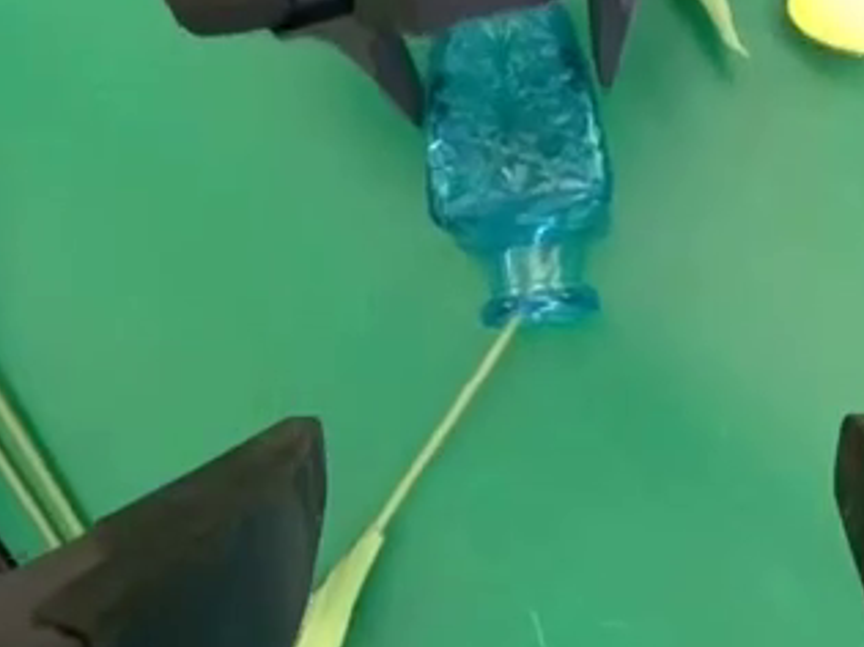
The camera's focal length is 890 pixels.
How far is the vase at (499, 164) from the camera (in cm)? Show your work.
True size ≈ 7.1 cm
Edges: (427, 168), (608, 160)
Apparent size = sqrt((608 - 427)^2 + (168 - 160)^2) = 181 px
Distance from the camera = focal length * true size / apparent size = 890 * 7.1 / 181 = 34.9 cm
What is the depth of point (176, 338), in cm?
40.6
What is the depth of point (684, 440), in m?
0.38
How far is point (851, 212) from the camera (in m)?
0.37
